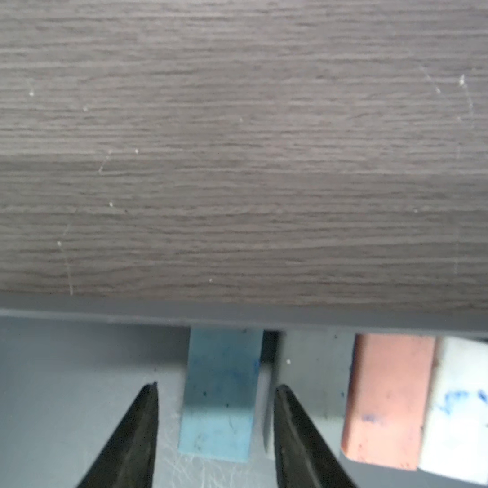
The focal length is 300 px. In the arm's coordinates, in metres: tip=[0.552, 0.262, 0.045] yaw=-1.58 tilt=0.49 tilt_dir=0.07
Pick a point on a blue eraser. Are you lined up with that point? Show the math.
Blue eraser: at (218, 403)
Spot straight below the gripper: (227, 390)
Error right in the picture ≈ -0.002 m
Error up in the picture ≈ -0.004 m
Picture right, in the arm's axes = (cos(yaw), sin(yaw)) = (cos(-1.58), sin(-1.58)) = (-0.009, -1.000)
Picture up, in the arm's axes = (-sin(yaw), cos(yaw)) = (1.000, -0.009)
Move = error right · picture right + error up · picture up = -0.002 · (-0.009, -1.000) + (-0.004) · (1.000, -0.009) = (-0.004, 0.002) m
Goal = tip + move = (0.552, 0.262) + (-0.004, 0.002) = (0.548, 0.264) m
Distance to move = √((-0.004)² + 0.002²) = 0.004 m
Lined up (within 0.02 m)? 0.004 < 0.02, so yes
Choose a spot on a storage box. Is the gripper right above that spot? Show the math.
Storage box: at (39, 399)
Spot straight below the gripper: (227, 390)
Error right in the picture ≈ -0.070 m
Error up in the picture ≈ -0.010 m
Picture right, in the arm's axes = (cos(yaw), sin(yaw)) = (cos(-1.58), sin(-1.58)) = (-0.009, -1.000)
Picture up, in the arm's axes = (-sin(yaw), cos(yaw)) = (1.000, -0.009)
Move = error right · picture right + error up · picture up = -0.070 · (-0.009, -1.000) + (-0.010) · (1.000, -0.009) = (-0.009, 0.070) m
Goal = tip + move = (0.552, 0.262) + (-0.009, 0.070) = (0.543, 0.332) m
Distance to move = √((-0.009)² + 0.070²) = 0.071 m
Lined up (within 0.02 m)? 0.071 ≥ 0.02, so no
